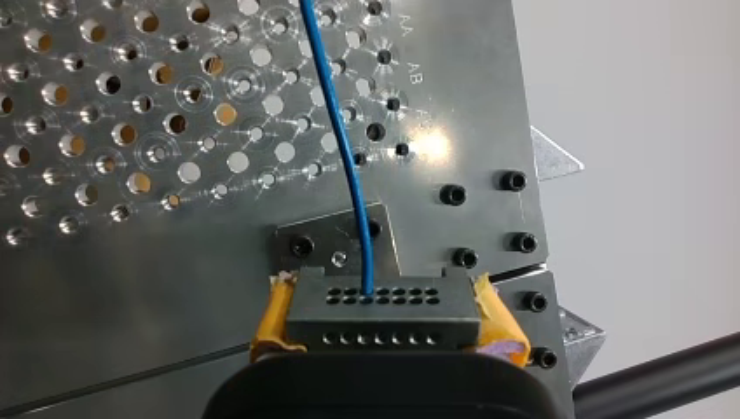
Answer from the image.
What is the depth value of the connector @ 384,313? No need to be exact. 11cm
Distance of the connector @ 384,313 relative to the point at 697,144? No need to be exact. 27cm
Work out how far the point at 452,280 is from the camera's viewpoint. No need to be exact. 13cm
How far off is the point at 693,393 from whoever took this picture? No need to be exact. 32cm
So how far away from us is the point at 199,103 in this picture? No need to be exact. 21cm
